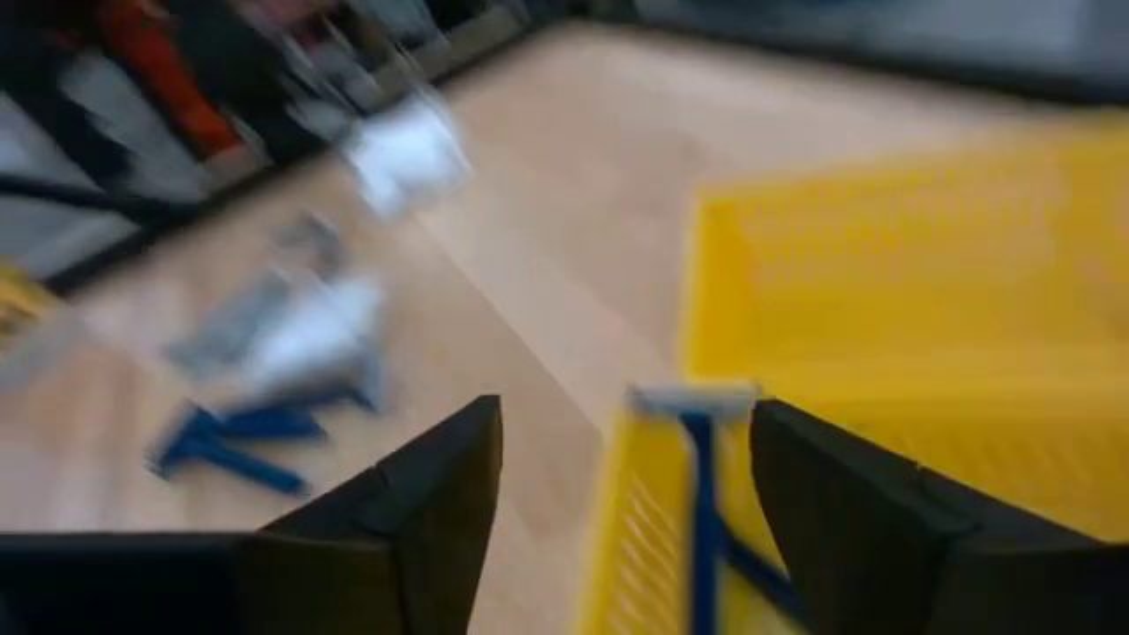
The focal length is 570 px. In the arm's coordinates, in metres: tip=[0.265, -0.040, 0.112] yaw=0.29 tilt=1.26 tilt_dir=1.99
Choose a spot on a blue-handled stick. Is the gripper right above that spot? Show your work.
Blue-handled stick: at (702, 512)
Where the gripper would land: (714, 612)
Offset right in the image: about 0.003 m
Offset up in the image: about 0.025 m
Image right, in the arm's axes = (cos(yaw), sin(yaw)) = (cos(0.29), sin(0.29)) = (0.958, 0.286)
Image up, in the arm's axes = (-sin(yaw), cos(yaw)) = (-0.286, 0.958)
Move = offset right * image right + offset up * image up = 0.003 * (0.958, 0.286) + 0.025 * (-0.286, 0.958) = (-0.004, 0.025) m
Goal = tip + move = (0.265, -0.040) + (-0.004, 0.025) = (0.261, -0.015) m
Length of the move = sqrt((-0.004)^2 + 0.025^2) = 0.025 m
Lined up (within 0.02 m)? 0.025 >= 0.02, so no
